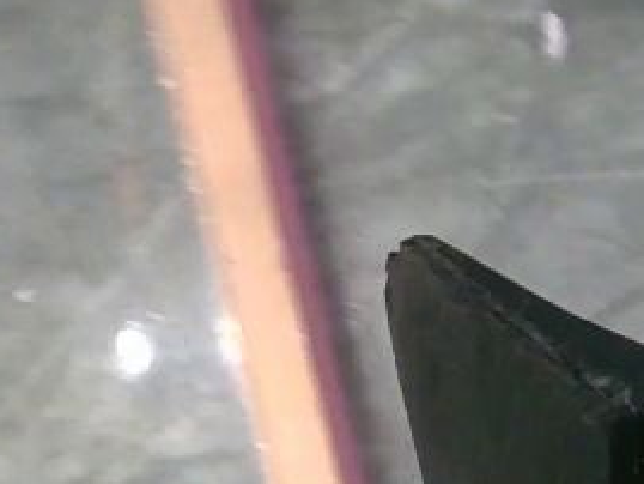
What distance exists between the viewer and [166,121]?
0.718 feet

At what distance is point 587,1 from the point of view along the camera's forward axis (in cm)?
19.8

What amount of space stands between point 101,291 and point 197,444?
43 millimetres

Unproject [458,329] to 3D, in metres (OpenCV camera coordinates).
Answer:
(0.014, 0.009, 0.123)

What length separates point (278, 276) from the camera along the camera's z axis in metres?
0.208

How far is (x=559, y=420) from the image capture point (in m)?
0.098

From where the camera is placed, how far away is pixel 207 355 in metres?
0.238

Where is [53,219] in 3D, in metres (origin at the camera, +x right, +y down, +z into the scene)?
(-0.061, -0.005, 0.232)

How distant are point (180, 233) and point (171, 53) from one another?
4.8 cm

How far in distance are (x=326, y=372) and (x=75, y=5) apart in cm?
9.4

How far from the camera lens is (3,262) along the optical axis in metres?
0.238

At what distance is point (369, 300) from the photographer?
227 millimetres

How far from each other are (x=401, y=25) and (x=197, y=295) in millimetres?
75

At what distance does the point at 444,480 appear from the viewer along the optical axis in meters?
0.132

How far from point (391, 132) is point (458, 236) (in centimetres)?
2.5

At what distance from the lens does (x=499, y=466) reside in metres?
0.113

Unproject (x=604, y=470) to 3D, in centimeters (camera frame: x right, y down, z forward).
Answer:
(2.1, 1.8, 8.9)

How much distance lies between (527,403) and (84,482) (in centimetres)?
17.7
